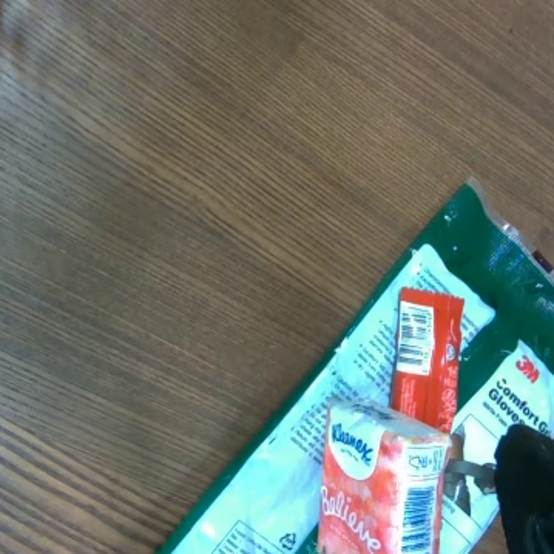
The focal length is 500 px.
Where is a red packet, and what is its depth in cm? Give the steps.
Pixel: (429, 331)
Edges: (396, 357), (457, 363)
Span in the image = sqrt((457 - 396)**2 + (363 - 357)**2) = 61 px
True span ~ 2.9 cm
Depth = focal length * true span / span in the image = 500 * 2.9 / 61 = 23.8 cm
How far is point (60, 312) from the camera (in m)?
0.222
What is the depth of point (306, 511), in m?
0.235
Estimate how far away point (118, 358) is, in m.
0.227
